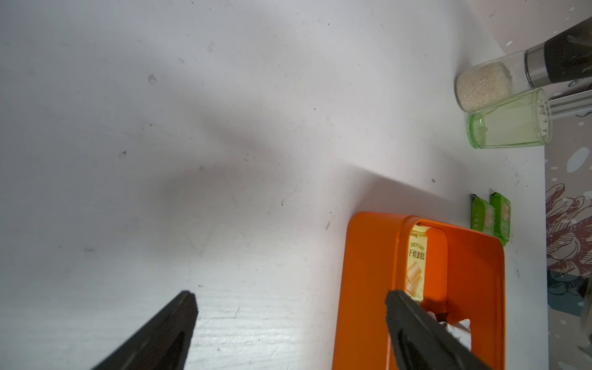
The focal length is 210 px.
In camera coordinates, the surface at (160,298) has a depth of 0.127m.
From the lens, the surface at (171,16) is about 0.140m away.
distance from the surface at (327,153) to the surface at (60,36) is roughly 0.187m
The depth of the surface at (327,153) is 0.196m.
The surface at (209,254) sits 0.142m from the camera.
A string stretched from the surface at (236,70) to the surface at (282,310) would measure 0.180m.
The vector from the surface at (171,16) to the surface at (160,298) has a length of 0.173m.
